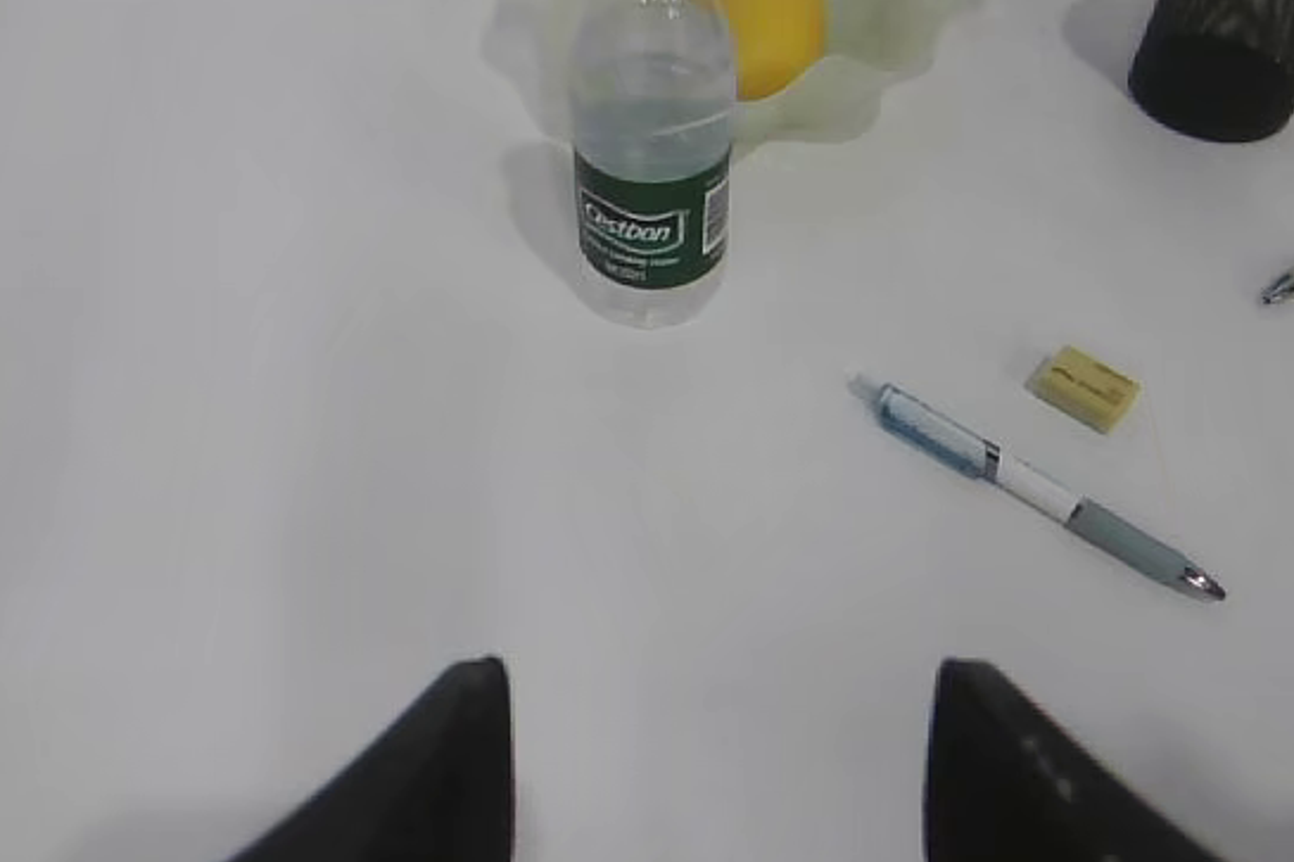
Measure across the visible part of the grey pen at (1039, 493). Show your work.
Physical size ≈ 15.0 cm
Edges: (850, 385), (1221, 597)
Apparent size = sqrt((1221 - 850)^2 + (597 - 385)^2) = 427 px
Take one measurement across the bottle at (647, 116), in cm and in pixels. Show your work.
Physical size ≈ 5.5 cm
Edges: (573, 116), (732, 116)
Apparent size = 732 - 573 = 159 px
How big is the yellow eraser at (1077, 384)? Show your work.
Physical size ≈ 3.5 cm
Edges: (1043, 366), (1127, 411)
Apparent size = sqrt((1127 - 1043)^2 + (411 - 366)^2) = 95 px
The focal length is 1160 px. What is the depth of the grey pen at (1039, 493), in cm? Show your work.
Distance from the camera = focal length * physical size / apparent size = 1160 * 15.0 / 427 = 40.7 cm
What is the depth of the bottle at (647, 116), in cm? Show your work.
Distance from the camera = focal length * physical size / apparent size = 1160 * 5.5 / 159 = 40.1 cm
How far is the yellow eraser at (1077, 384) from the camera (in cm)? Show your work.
Distance from the camera = focal length * physical size / apparent size = 1160 * 3.5 / 95 = 42.7 cm
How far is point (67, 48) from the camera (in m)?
0.577
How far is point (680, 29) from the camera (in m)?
0.382
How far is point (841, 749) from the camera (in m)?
0.365
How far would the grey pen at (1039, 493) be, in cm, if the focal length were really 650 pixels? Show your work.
Distance from the camera = focal length * physical size / apparent size = 650 * 15.0 / 427 = 22.8 cm
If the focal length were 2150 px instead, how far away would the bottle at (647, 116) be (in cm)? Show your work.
Distance from the camera = focal length * physical size / apparent size = 2150 * 5.5 / 159 = 74.4 cm
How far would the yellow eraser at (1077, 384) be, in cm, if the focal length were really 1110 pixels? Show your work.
Distance from the camera = focal length * physical size / apparent size = 1110 * 3.5 / 95 = 40.9 cm
